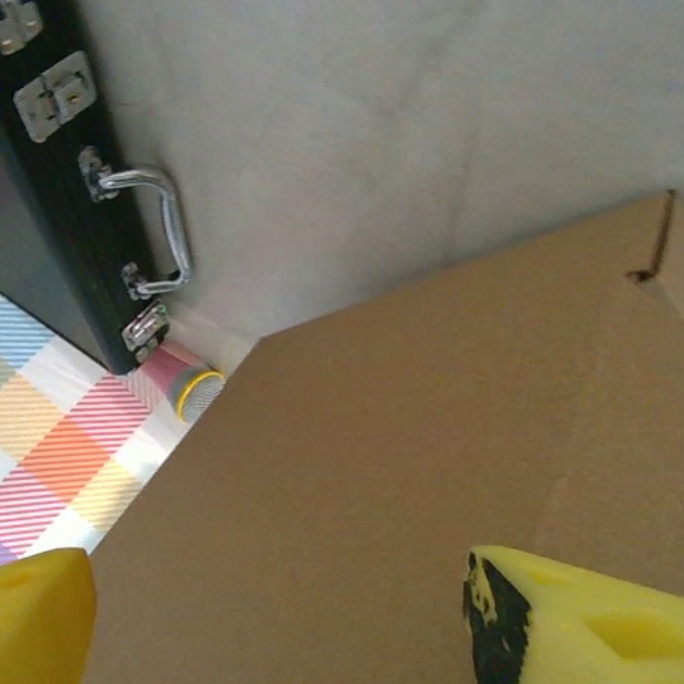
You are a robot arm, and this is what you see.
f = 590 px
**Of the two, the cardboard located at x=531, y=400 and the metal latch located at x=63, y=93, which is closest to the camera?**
the cardboard

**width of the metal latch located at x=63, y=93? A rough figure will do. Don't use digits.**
two centimetres

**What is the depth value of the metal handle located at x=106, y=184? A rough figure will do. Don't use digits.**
thirty-one centimetres

